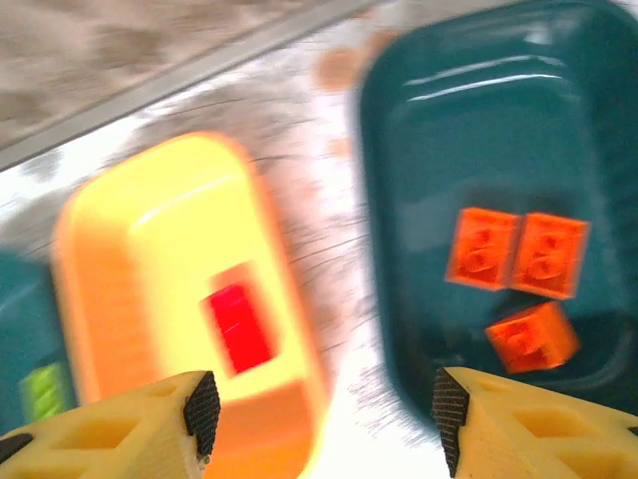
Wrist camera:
### Which side of the small orange brick near (x=483, y=237) would you tap to send it toward the middle of the picture, right or left?
right

### If the small orange brick near (x=483, y=237) gets towed away from the middle of the image, which side goes first, right or left?
right

